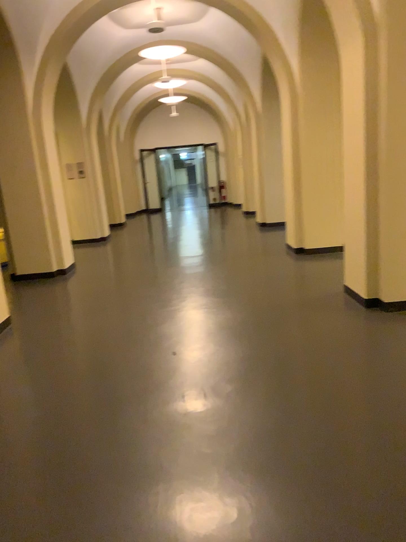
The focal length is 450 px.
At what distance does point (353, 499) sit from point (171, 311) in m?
2.84

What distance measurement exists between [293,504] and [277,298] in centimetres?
279

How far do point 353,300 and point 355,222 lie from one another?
759 millimetres

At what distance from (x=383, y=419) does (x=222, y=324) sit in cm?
183

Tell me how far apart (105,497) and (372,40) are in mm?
3796

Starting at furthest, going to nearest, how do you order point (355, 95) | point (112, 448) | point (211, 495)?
point (355, 95) > point (112, 448) > point (211, 495)

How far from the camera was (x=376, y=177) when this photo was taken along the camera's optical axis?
3859mm

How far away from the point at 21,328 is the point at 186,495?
2.94 m

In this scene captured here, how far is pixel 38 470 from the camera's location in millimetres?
2215

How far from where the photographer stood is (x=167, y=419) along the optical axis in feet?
8.42

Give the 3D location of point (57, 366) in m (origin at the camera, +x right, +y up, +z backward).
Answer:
(-1.10, -0.77, -3.42)

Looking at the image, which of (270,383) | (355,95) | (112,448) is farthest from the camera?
(355,95)

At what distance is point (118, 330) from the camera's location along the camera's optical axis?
13.5 feet

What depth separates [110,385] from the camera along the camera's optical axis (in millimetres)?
3033

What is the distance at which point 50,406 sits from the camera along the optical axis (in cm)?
281

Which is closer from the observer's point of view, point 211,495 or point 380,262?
point 211,495

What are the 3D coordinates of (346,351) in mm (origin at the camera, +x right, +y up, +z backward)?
(1046, -624, -3252)

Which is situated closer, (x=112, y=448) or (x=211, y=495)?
(x=211, y=495)

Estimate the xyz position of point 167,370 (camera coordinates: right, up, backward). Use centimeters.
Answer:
(-25, -75, -319)

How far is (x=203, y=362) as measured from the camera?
10.8 ft

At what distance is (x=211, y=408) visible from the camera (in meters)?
2.64

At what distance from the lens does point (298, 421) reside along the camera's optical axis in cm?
244
